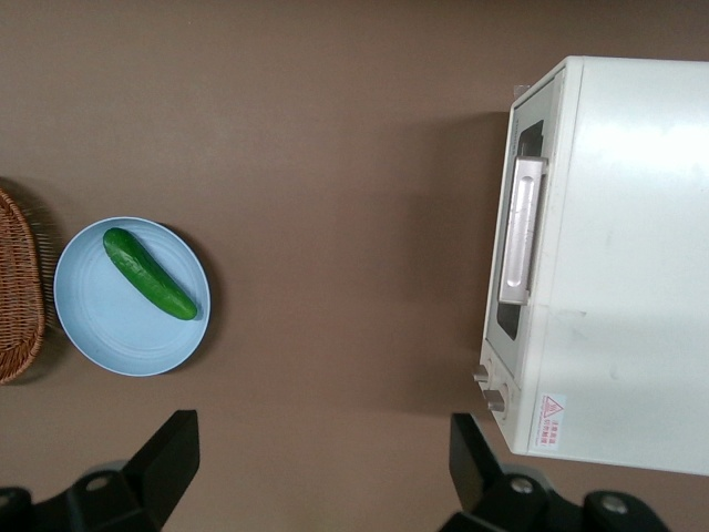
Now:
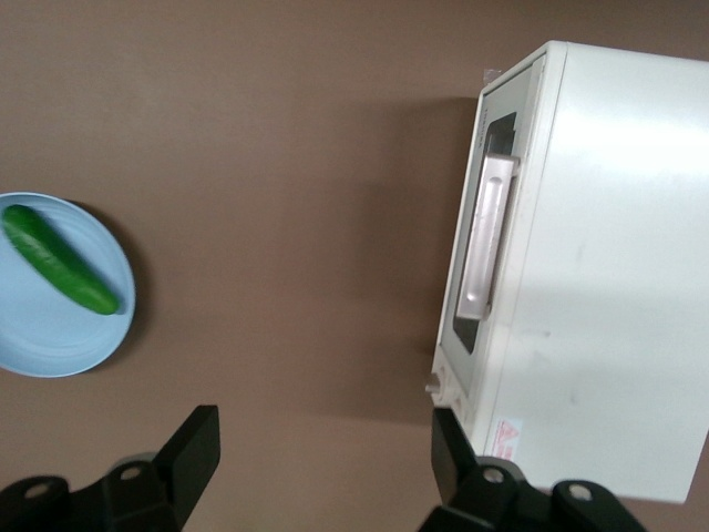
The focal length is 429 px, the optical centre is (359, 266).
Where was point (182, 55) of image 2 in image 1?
[248, 94]
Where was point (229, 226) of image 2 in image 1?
[290, 238]
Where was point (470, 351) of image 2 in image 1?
[513, 337]
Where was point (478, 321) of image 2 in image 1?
[519, 306]
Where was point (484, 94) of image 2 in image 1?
[515, 108]
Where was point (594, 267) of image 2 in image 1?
[623, 251]
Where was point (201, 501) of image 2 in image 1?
[268, 493]
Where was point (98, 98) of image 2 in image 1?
[179, 134]
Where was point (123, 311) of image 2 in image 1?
[200, 317]
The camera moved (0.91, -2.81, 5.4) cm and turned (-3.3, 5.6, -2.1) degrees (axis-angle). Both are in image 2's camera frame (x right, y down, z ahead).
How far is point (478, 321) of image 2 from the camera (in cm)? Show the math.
In image 1: (519, 306)
Lens distortion: small
Corrected for the turn = (519, 306) rotated by (3.3, -5.6, 2.1) degrees = (471, 285)
Parallax in y = 285 - 321 = -36 px
Pixels from centre = 285 - 266 = 19 px
Depth = (focal length · move down - pixels from centre · move ahead) / parallax = (429 · (-2.81) - 19 · 5.4) / (-36) = (-1205.49 - 102.6) / (-36) = -1308.09 / (-36) = 36.3 cm
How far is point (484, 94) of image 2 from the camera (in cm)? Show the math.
In image 1: (515, 108)
Lens distortion: small
Corrected for the turn = (515, 108) rotated by (3.3, -5.6, 2.1) degrees = (478, 90)
Parallax in x = 478 - 484 = -6 px, too small to triangulate
Estimated depth ≈ 46.8 cm
